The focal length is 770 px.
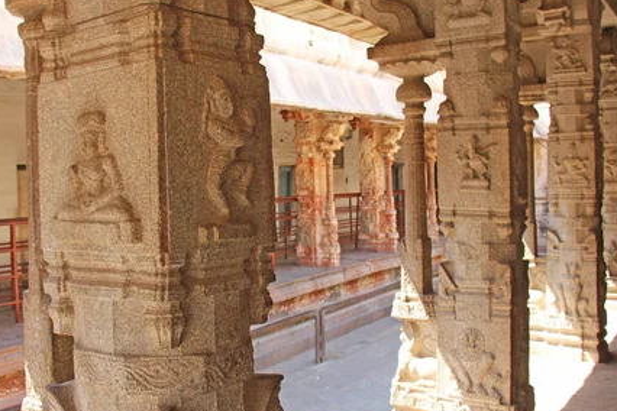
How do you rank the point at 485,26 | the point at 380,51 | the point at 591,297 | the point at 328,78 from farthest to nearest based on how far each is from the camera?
1. the point at 328,78
2. the point at 591,297
3. the point at 380,51
4. the point at 485,26

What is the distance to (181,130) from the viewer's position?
211 centimetres

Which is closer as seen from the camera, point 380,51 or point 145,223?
point 145,223

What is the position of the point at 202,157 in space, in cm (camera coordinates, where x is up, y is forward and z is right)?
(14, 217, -30)

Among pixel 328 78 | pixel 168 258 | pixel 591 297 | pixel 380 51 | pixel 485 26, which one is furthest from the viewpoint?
pixel 328 78

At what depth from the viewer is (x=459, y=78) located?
418 cm

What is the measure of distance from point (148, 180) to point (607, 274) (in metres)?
7.97

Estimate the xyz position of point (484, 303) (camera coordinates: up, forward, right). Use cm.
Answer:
(-53, 421, 96)

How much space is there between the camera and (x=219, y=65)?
225cm

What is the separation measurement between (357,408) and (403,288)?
15.8 feet

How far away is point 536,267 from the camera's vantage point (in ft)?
25.4

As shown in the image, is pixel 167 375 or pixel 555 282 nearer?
pixel 167 375

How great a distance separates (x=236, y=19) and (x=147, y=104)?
1.43ft

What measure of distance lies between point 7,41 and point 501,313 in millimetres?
5421

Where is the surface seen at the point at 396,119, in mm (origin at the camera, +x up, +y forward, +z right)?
(1717, 15510, 1743)

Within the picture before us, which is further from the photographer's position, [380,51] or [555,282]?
[555,282]

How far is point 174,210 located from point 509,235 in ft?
8.29

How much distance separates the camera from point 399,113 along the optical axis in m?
15.6

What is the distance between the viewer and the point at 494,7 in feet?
13.4

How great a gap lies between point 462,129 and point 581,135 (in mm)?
2705

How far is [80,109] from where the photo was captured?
2273 mm

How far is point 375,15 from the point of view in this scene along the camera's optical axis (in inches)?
206

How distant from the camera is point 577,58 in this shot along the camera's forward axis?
21.0 ft
